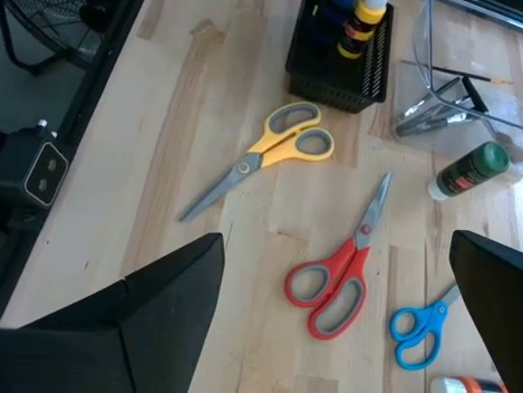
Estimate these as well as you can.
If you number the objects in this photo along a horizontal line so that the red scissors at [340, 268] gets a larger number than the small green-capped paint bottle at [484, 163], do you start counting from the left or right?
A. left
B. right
B. right
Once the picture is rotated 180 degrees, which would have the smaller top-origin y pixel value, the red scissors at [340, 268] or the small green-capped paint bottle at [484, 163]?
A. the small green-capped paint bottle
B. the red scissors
B. the red scissors
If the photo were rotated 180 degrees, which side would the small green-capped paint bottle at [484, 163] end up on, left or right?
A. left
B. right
A. left
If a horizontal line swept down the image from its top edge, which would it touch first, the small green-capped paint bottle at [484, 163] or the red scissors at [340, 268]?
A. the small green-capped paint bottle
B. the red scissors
A. the small green-capped paint bottle
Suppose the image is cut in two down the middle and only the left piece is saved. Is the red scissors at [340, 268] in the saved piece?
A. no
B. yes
A. no
